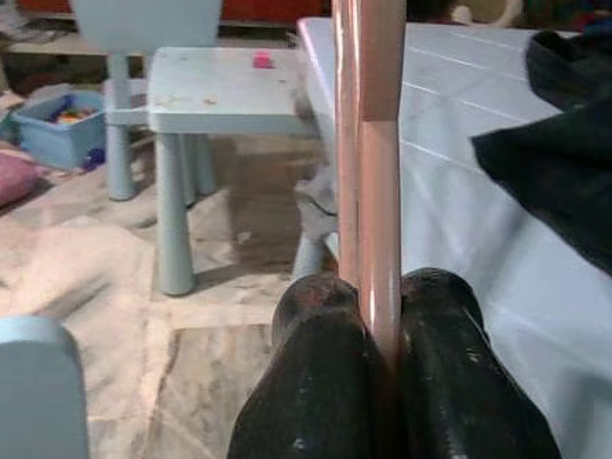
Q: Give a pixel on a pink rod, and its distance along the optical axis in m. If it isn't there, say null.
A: 378,144, 0.09 metres
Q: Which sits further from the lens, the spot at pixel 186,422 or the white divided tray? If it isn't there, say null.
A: null
